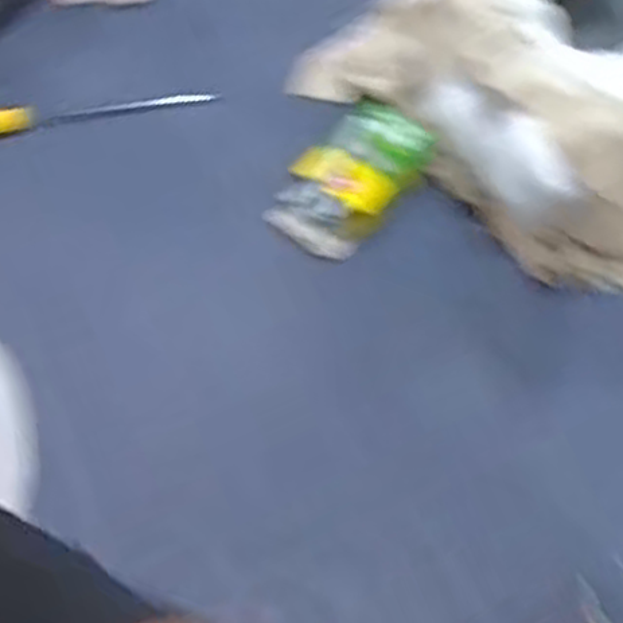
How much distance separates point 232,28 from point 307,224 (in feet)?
0.933

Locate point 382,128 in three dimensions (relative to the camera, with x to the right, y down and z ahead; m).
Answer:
(0.068, -0.175, 0.959)

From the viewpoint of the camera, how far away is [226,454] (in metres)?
0.959

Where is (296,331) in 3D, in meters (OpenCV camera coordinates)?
(-0.013, 0.017, 0.960)

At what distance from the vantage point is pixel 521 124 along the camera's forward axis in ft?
2.664

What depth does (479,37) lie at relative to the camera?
839 millimetres

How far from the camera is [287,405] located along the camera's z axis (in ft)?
3.143

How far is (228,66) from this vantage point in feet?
3.409

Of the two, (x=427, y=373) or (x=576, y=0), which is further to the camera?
(x=427, y=373)

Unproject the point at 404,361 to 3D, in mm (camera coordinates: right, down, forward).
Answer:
(85, 43, 940)

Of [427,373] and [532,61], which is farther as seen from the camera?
[427,373]

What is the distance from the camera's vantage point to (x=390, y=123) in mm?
961

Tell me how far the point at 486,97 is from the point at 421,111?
0.368 feet

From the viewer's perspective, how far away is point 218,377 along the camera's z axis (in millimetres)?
965

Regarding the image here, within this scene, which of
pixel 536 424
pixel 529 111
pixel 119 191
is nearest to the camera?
pixel 529 111

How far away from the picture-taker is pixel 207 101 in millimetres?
1022

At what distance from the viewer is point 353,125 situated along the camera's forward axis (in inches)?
37.89

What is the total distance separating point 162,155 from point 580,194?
0.413m

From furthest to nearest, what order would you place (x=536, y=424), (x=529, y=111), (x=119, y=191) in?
(x=119, y=191) > (x=536, y=424) > (x=529, y=111)

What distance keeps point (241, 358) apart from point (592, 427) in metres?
0.321

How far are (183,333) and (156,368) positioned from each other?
0.039 meters

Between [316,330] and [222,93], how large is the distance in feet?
0.867
